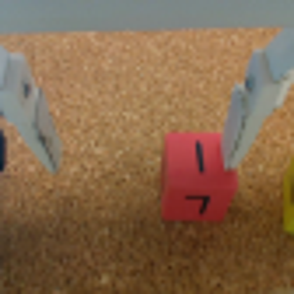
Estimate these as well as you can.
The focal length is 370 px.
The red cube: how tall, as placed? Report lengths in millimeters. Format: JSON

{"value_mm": 42}

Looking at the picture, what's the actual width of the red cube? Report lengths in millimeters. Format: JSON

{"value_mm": 34}

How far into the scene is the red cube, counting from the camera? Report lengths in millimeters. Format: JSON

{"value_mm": 169}

